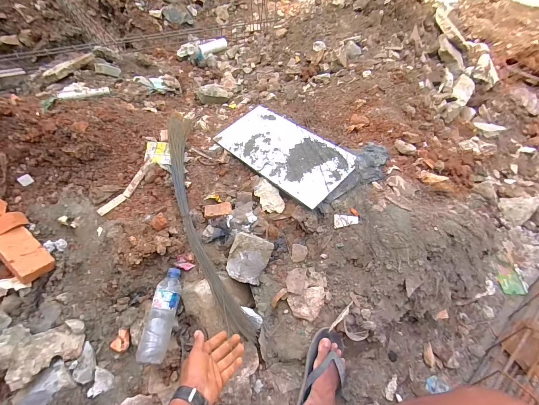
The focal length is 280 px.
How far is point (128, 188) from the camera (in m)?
0.875
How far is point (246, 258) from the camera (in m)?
0.737
